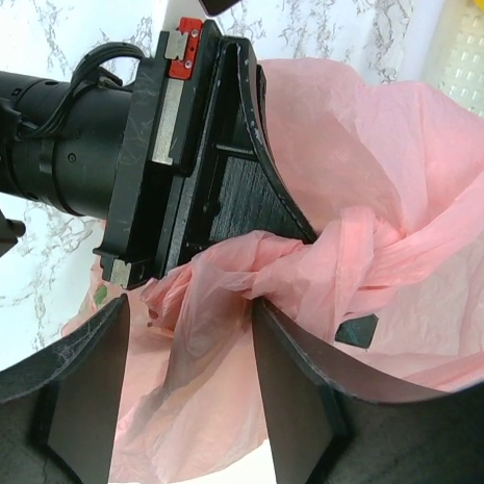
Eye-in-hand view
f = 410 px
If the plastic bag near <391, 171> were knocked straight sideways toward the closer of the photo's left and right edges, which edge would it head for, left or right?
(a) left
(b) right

b

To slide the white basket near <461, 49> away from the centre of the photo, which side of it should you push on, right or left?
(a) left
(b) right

a

